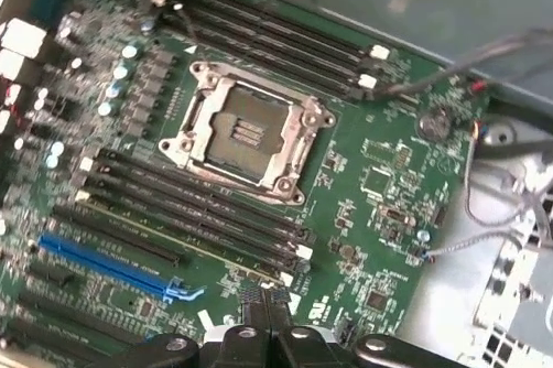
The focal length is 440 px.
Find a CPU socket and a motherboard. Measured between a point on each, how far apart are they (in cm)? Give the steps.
CPU socket: pixel (246, 137), depth ≈ 28.9 cm
Motherboard: pixel (209, 153), depth ≈ 28.8 cm
Offset in the image plane ≈ 2.6 cm
Depth offset = 28.9 - 28.8 = 0.1 cm
Distance = √(offset in the image plane² + depth offset²) = √(2.6² + 0.1²) = 2.6 cm
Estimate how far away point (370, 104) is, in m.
0.29
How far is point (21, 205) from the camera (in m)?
0.29
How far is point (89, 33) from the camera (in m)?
0.29
